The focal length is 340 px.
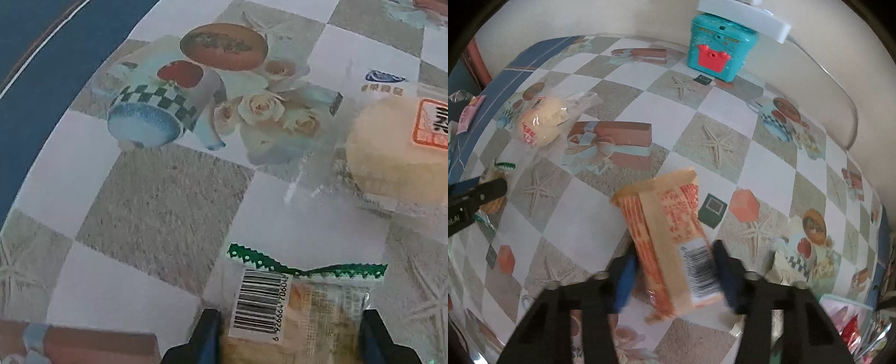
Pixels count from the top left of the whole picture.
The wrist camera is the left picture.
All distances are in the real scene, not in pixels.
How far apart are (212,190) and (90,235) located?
6.1 cm

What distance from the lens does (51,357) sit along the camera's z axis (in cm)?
12.3

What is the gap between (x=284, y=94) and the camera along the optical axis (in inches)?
6.83

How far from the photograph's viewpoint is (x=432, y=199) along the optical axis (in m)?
0.108

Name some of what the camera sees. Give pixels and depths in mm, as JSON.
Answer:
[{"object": "round biscuit", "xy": [289, 360], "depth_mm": 93}, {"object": "patterned tablecloth", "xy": [158, 207], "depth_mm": 150}]

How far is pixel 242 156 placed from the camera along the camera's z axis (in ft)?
0.518

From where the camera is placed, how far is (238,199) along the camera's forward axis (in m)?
0.149

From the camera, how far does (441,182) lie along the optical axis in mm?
104

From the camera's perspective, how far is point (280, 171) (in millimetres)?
153

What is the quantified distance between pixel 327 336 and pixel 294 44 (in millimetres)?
165

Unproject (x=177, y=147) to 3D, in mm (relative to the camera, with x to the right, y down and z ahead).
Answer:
(-23, -17, 163)

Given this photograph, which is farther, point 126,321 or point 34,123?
point 34,123

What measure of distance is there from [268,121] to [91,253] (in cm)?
10.6

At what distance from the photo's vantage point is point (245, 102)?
17.2cm

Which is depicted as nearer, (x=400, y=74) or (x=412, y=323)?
(x=412, y=323)

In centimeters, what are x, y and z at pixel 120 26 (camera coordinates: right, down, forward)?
(-7.6, -10.9, 21.1)

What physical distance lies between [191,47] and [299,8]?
3.18 inches
